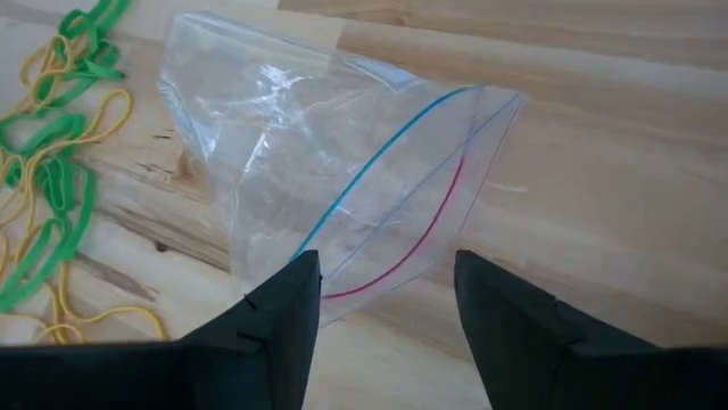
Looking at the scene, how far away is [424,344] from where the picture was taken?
17.4cm

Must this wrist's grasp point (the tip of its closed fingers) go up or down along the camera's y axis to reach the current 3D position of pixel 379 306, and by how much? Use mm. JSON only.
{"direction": "down", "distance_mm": 32}

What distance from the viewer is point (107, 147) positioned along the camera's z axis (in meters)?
0.256

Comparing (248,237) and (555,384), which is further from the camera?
(248,237)

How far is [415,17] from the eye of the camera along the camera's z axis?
21.0 cm

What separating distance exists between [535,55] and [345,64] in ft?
0.336

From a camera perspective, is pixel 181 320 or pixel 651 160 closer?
pixel 651 160

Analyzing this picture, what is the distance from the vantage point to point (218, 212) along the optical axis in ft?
0.721

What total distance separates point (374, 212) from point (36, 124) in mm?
278

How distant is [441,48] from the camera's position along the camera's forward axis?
20.2 centimetres

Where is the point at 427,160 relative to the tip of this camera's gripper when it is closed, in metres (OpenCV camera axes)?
(0.022, -0.041, 0.079)

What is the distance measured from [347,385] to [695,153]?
0.619ft

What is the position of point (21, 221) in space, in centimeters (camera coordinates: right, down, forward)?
(-24.6, 1.3, 26.4)

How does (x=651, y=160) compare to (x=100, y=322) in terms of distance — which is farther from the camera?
(x=100, y=322)

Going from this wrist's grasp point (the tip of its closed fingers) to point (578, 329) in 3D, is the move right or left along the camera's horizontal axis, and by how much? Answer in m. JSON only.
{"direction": "right", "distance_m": 0.026}

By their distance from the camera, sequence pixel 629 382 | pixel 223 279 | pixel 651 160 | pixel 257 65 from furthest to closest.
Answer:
pixel 257 65 → pixel 223 279 → pixel 651 160 → pixel 629 382

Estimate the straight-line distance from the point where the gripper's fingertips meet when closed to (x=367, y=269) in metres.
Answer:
0.079

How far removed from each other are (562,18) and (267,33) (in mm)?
171

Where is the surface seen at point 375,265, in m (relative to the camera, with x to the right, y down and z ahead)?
(0.006, 0.031, 0.186)

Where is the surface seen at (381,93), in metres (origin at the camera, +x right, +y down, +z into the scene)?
(0.010, -0.060, 0.203)

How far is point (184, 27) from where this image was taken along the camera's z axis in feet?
0.848

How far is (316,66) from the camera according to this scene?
0.724ft

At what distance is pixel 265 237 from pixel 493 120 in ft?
0.446

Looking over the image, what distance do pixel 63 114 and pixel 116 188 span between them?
0.283ft

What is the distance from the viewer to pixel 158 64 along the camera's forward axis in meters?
0.258

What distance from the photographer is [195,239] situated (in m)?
0.221

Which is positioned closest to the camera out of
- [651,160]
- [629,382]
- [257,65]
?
[629,382]
